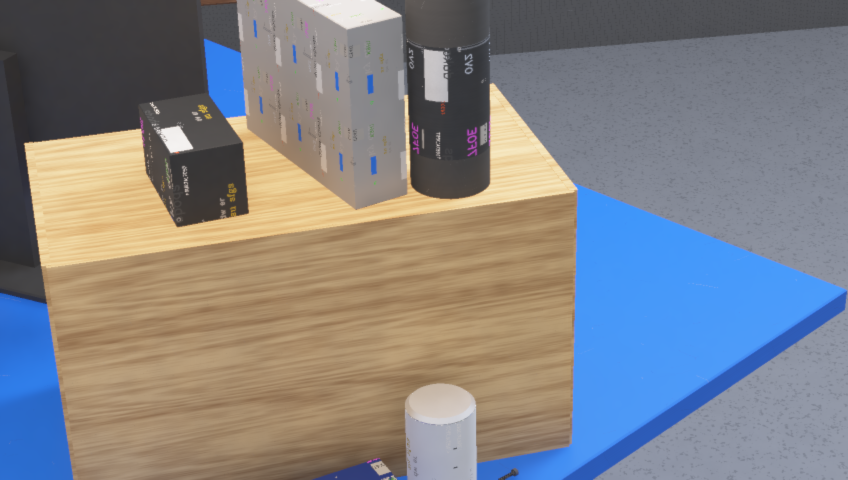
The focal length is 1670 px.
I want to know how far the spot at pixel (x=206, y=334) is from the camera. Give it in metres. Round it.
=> 1.5 m
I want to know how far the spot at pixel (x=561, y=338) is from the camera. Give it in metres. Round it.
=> 1.6 m
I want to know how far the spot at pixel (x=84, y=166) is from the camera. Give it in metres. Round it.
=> 1.6 m
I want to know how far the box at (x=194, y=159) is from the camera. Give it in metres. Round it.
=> 1.5 m
